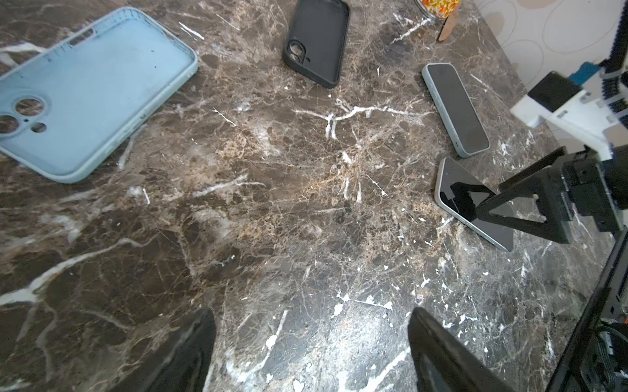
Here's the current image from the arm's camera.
The light blue case located at [101, 79] doesn't move, so does the black phone case located at [312, 51] have to travel farther from the camera or closer to the camera to get to it?
closer
Which way across the photo must the light blue case located at [101, 79] be dragged so that it reaches the black phone case located at [312, 51]? Answer right or left.
right
